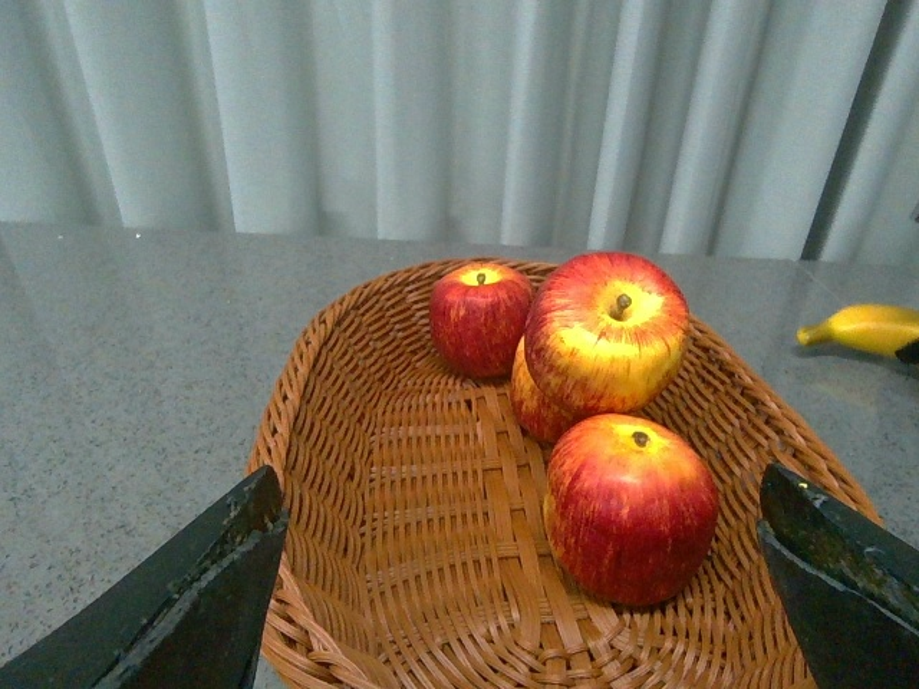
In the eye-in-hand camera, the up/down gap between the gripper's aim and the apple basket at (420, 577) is 0.136 meters down.
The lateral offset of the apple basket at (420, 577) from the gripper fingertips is 0.025 meters to the left.
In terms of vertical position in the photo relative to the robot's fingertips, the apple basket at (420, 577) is further down.
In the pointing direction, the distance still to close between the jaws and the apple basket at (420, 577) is 0.086 meters.
